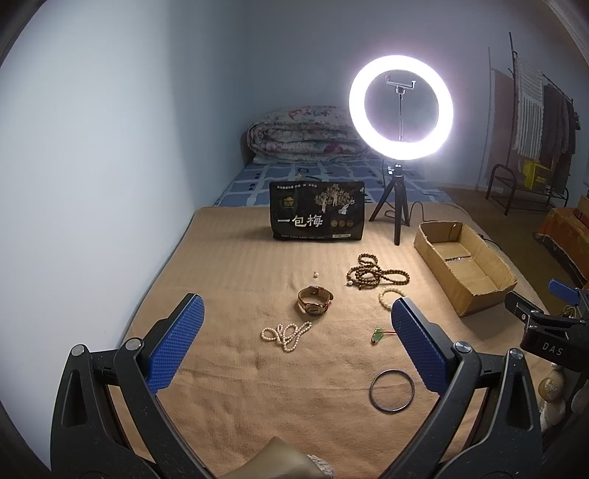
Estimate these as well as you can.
Q1. Were the cardboard box at pixel (473, 275) exchanged with an item placed at the very middle of the picture, in which direction, right or left, would the cardboard box at pixel (473, 275) be carried?
A1. left

Q2. If a grasp were aimed at the exact centre of this view, on which side of the gripper would the cardboard box at pixel (473, 275) be, right or left?
A2. right

